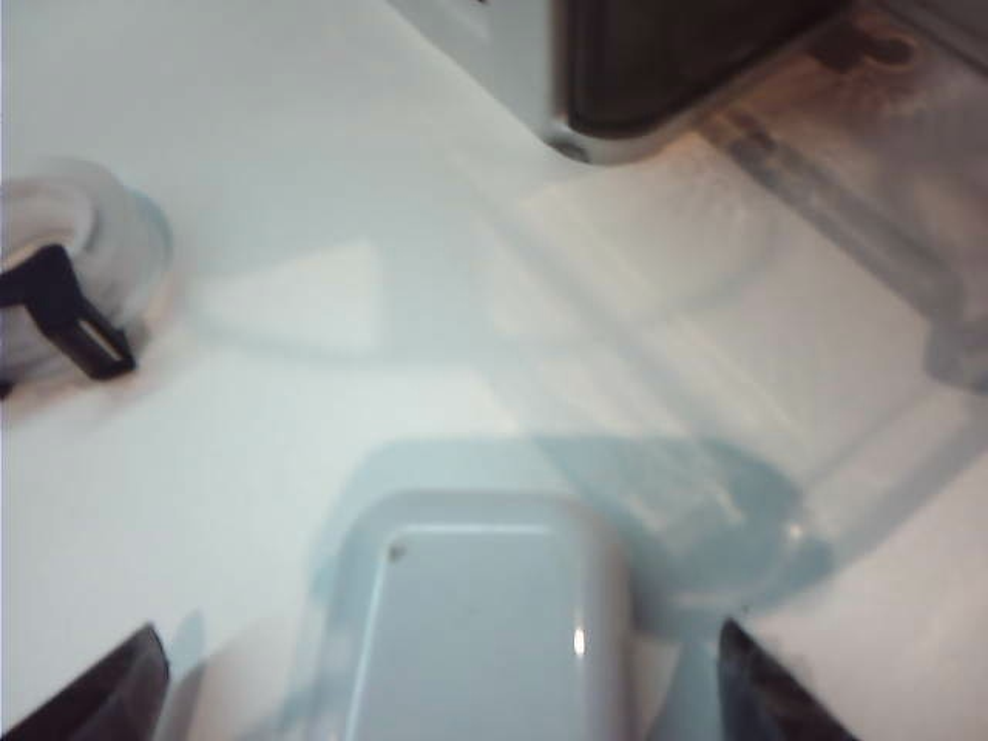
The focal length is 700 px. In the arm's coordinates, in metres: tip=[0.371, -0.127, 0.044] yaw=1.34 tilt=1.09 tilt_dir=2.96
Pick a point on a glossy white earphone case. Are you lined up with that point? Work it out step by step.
Glossy white earphone case: pixel (477, 616)
Where the gripper would land if lowered vertically: (438, 653)
Offset right in the picture ≈ 0.005 m
Offset up in the picture ≈ 0.003 m
Picture right, in the arm's axes = (cos(yaw), sin(yaw)) = (cos(1.34), sin(1.34)) = (0.229, 0.973)
Picture up, in the arm's axes = (-sin(yaw), cos(yaw)) = (-0.973, 0.229)
Move = offset right × picture right + offset up × picture up = 0.005 × (0.229, 0.973) + 0.003 × (-0.973, 0.229) = (-0.002, 0.006) m
Goal = tip + move = (0.371, -0.127) + (-0.002, 0.006) = (0.369, -0.121) m
Distance to move = √((-0.002)² + 0.006²) = 0.006 m
Lined up (within 0.02 m)? 0.006 < 0.02, so yes
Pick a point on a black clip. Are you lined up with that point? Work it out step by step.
Black clip: pixel (62, 278)
Where the gripper would land if lowered vertically: (438, 653)
Offset right in the picture ≈ -0.071 m
Offset up in the picture ≈ 0.062 m
Picture right, in the arm's axes = (cos(yaw), sin(yaw)) = (cos(1.34), sin(1.34)) = (0.229, 0.973)
Picture up, in the arm's axes = (-sin(yaw), cos(yaw)) = (-0.973, 0.229)
Move = offset right × picture right + offset up × picture up = -0.071 × (0.229, 0.973) + 0.062 × (-0.973, 0.229) = (-0.077, -0.055) m
Goal = tip + move = (0.371, -0.127) + (-0.077, -0.055) = (0.294, -0.182) m
Distance to move = √((-0.077)² + (-0.055)²) = 0.095 m
Lined up (within 0.02 m)? 0.095 ≥ 0.02, so no
